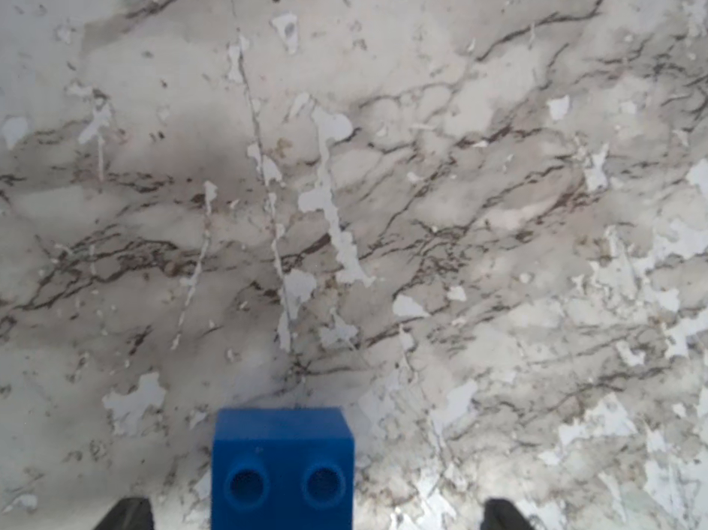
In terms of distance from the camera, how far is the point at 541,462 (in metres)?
0.148

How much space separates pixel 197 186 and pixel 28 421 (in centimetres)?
6.8

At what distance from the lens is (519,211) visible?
0.467 feet

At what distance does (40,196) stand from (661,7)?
174 millimetres

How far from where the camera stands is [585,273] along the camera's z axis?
14.8cm

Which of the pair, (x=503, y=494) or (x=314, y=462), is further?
(x=503, y=494)

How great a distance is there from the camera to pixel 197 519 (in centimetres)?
13.0

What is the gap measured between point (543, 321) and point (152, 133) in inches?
4.49

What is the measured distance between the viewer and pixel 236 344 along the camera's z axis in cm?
12.9

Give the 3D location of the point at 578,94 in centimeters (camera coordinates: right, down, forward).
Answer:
(6.1, -4.5, 14.4)

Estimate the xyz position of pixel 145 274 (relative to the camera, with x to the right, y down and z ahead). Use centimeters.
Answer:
(-5.3, 0.2, 12.3)

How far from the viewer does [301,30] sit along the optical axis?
0.127 meters

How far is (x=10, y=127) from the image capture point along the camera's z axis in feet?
0.374

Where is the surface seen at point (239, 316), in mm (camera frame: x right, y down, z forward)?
(-30, 12, 129)

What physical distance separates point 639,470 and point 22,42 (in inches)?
7.71

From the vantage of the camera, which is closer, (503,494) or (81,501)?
(81,501)

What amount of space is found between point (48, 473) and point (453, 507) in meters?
0.105

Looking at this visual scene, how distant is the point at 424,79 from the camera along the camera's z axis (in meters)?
0.135

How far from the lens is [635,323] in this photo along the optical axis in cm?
15.2

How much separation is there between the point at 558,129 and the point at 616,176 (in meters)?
0.021

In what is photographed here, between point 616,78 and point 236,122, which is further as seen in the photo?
point 616,78
